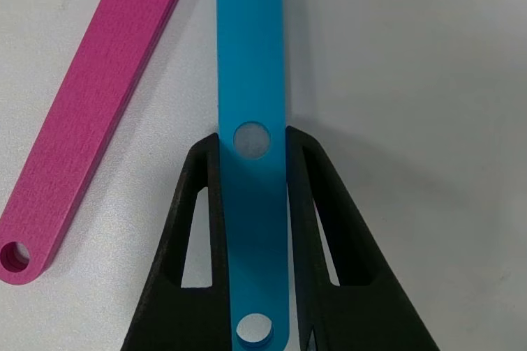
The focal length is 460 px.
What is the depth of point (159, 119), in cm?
13.5
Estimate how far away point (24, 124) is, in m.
0.14
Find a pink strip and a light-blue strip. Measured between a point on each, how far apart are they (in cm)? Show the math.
Pink strip: at (102, 92), depth ≈ 12.9 cm
Light-blue strip: at (252, 85), depth ≈ 12.4 cm
Offset in the image plane ≈ 4.2 cm
Depth offset = 12.9 - 12.4 = 0.5 cm
Total distance = sqrt(offset in the image plane^2 + depth offset^2) = sqrt(4.2^2 + 0.5^2) = 4.2 cm
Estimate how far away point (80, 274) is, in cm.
13.8
